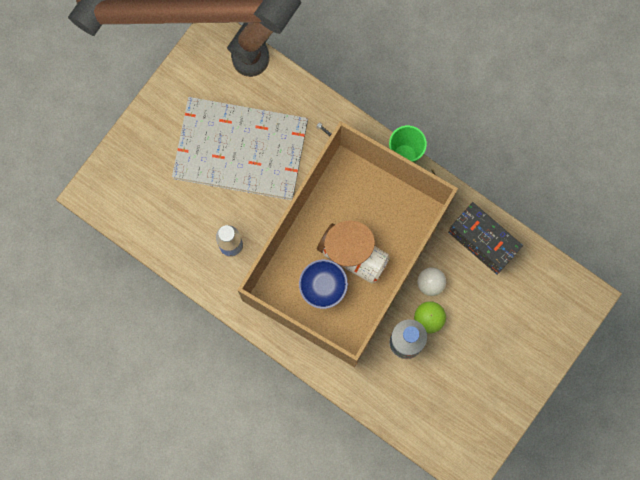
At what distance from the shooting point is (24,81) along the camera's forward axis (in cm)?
369.6

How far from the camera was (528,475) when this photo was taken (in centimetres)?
352.7

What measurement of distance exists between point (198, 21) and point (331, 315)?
26.25 inches

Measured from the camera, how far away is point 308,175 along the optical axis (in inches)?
106.33

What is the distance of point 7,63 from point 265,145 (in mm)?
1133

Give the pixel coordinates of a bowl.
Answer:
[323, 284]

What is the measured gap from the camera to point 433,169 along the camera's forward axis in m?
2.876

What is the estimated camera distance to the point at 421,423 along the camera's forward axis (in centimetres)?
279.2

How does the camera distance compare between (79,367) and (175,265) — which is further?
(79,367)

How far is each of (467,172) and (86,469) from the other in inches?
48.08

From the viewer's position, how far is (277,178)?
2.849 m

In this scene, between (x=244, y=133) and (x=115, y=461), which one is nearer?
(x=244, y=133)

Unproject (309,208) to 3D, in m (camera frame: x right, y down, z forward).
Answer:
(-0.021, -0.063, 2.860)

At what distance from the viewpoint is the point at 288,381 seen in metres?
3.566

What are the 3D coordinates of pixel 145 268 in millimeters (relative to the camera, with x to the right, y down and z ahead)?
(-444, 73, 3614)

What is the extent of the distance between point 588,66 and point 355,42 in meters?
0.610

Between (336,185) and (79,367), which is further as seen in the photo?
(79,367)

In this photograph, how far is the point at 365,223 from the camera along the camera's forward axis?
285.5 centimetres
